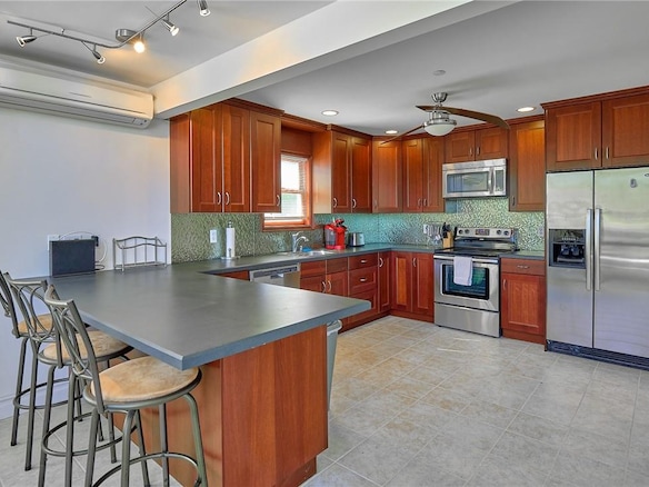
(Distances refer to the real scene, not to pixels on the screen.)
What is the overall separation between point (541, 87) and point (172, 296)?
130 inches

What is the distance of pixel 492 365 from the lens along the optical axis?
11.6ft

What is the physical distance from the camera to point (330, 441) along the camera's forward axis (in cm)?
236

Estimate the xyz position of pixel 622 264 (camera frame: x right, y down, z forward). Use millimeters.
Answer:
(2591, 179, 3455)

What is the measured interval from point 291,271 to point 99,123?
2.01m

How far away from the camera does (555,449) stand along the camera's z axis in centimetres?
225

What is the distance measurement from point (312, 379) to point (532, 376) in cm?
225

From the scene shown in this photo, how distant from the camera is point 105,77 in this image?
3009 millimetres

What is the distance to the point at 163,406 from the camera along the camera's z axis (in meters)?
1.79

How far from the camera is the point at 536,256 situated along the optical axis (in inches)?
160

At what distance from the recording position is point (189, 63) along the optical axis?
282 cm

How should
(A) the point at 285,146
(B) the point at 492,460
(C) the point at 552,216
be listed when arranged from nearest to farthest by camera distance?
(B) the point at 492,460 → (C) the point at 552,216 → (A) the point at 285,146

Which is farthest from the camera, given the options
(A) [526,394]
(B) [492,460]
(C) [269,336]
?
(A) [526,394]

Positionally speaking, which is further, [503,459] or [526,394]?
[526,394]

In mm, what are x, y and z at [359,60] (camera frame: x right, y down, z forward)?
(242, -1258, 2759)

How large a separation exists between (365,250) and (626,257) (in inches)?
99.5

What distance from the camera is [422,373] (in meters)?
3.38

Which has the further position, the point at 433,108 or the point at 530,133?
the point at 530,133

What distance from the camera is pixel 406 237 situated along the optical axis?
19.1 ft

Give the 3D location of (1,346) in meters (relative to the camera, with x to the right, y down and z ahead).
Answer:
(-2.18, 0.69, 2.73)

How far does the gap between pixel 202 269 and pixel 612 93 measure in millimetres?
3829

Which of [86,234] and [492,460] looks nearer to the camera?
[492,460]

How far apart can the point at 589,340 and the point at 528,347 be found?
0.55 meters
